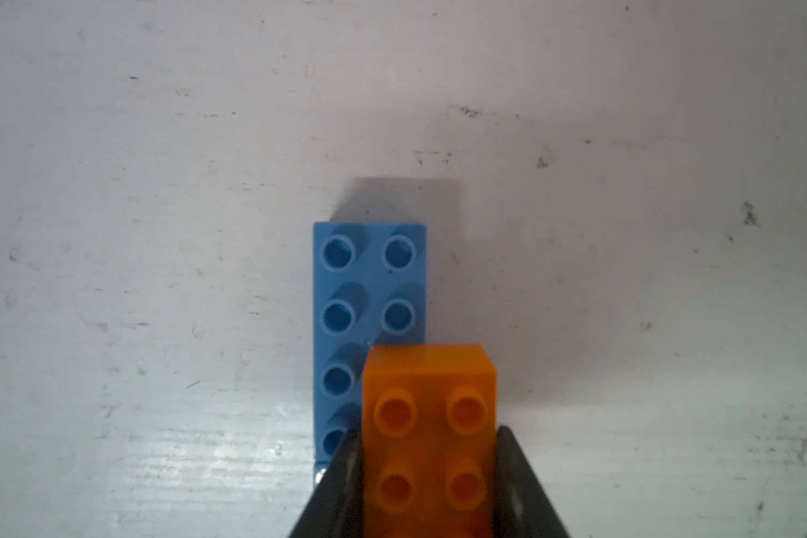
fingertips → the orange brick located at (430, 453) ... 0.4in.
